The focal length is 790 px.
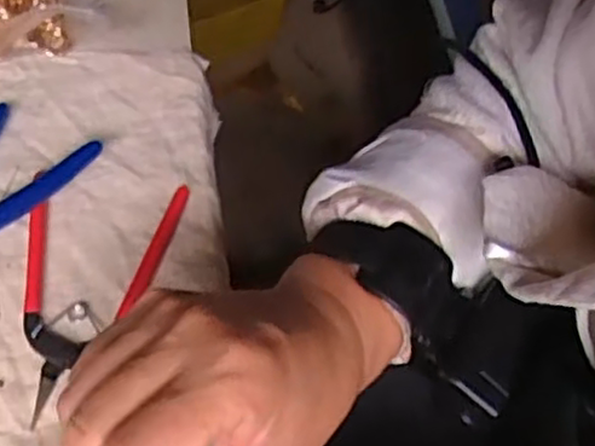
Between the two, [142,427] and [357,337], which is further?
[357,337]

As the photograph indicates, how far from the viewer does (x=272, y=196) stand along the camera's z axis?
113.3cm

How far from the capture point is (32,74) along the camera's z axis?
0.497m

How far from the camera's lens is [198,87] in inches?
19.96

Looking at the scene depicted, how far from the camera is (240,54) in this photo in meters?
1.192

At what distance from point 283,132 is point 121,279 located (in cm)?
78.8

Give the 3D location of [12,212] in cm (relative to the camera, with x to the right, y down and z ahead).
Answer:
(-15.5, -0.6, 42.5)

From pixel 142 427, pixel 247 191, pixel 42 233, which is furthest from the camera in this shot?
pixel 247 191

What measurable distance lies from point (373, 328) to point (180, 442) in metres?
0.110

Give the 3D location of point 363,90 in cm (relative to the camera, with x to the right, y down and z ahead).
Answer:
(10.3, -20.8, 124.2)

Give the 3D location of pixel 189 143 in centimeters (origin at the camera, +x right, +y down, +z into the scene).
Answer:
(-6.6, -4.8, 47.8)

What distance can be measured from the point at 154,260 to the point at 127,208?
0.038 m

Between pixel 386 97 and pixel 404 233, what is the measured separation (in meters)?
0.918

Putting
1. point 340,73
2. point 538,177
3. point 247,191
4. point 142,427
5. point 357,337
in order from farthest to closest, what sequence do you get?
point 340,73, point 247,191, point 538,177, point 357,337, point 142,427

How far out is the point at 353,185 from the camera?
0.363 m

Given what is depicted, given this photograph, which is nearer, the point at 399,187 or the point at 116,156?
the point at 399,187

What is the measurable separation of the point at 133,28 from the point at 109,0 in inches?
1.31

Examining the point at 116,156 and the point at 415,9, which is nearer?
the point at 116,156

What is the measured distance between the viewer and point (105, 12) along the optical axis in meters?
0.539

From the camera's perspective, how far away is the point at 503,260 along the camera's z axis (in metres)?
0.313

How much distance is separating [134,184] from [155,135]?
0.136 feet

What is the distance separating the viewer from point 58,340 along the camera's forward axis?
0.396 m

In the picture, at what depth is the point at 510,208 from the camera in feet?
1.102
